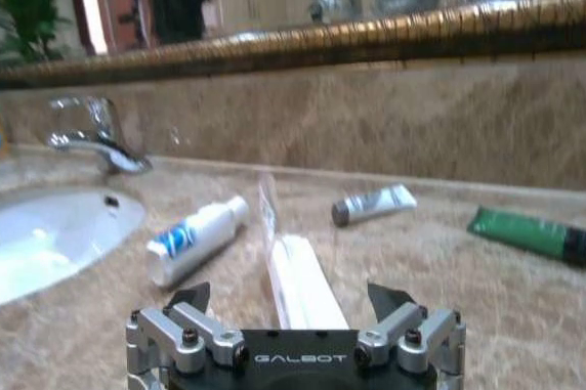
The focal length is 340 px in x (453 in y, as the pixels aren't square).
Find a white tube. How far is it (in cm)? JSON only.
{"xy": [185, 245], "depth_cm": 34.9}
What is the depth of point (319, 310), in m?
0.254
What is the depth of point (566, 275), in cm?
30.0
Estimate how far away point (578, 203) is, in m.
0.393
